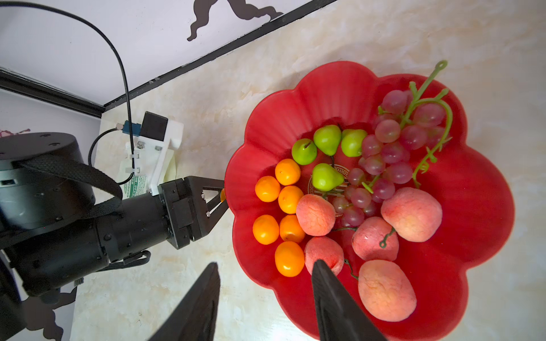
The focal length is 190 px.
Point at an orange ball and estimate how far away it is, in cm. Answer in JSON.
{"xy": [268, 187], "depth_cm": 24.4}
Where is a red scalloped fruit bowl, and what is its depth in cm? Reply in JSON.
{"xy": [338, 95], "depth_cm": 21.9}
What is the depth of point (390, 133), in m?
0.161
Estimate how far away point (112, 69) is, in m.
0.476
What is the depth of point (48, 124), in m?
0.538
